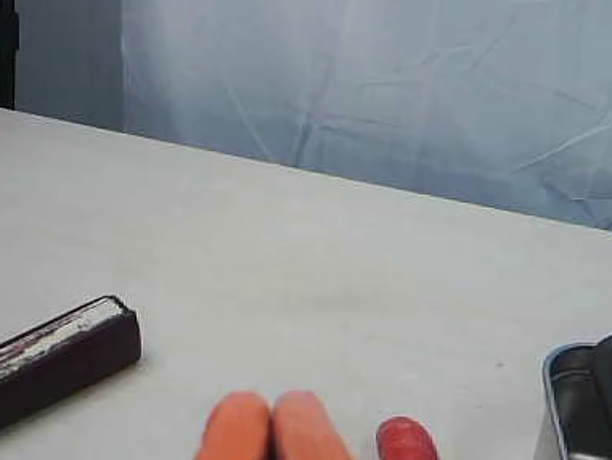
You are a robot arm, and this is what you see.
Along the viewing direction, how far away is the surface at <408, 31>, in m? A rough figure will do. 0.70 m.
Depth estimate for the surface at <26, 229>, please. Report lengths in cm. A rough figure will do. 54 cm.
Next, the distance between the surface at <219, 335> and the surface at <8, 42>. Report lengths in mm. 453 mm.
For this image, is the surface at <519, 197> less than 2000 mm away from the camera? Yes.
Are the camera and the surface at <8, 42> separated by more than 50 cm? Yes.
